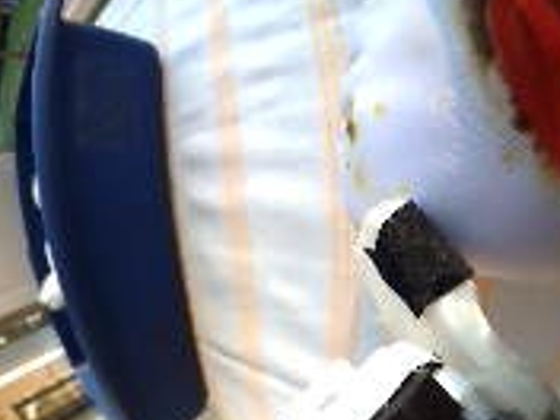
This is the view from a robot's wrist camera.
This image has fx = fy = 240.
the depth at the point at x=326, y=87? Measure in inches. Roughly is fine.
approx. 4 in
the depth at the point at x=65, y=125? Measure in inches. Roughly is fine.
approx. 4 in
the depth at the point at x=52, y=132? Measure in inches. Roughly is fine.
approx. 3 in
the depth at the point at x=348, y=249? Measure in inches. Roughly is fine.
approx. 4 in
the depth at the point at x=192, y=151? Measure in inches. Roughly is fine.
approx. 6 in
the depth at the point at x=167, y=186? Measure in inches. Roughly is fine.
approx. 7 in
